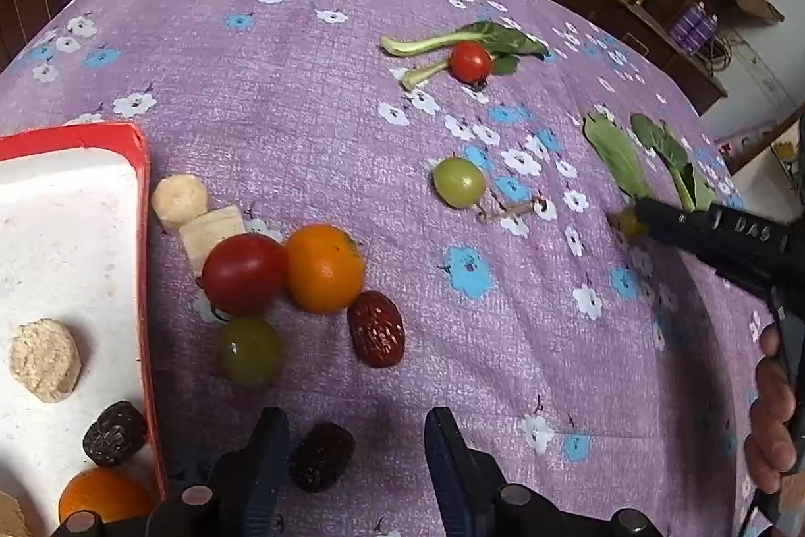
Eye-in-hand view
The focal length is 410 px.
**To bring the dark dried date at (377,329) into the middle of the view after focusing on the red tomato at (242,279), should I tell the operator to pan left or right?**
Right

**Which way should the gripper drift, right or left, to steer clear of the red tomato at (242,279)?**
Right

**Compared with the red tomato at (242,279), does the small green fruit at (458,178) need the focus ring turned more toward infinity?**
Yes

**If a horizontal line sweeps down the photo from its top edge, which would it touch first, the small green fruit at (458,178) or the dark dried date?**
The small green fruit

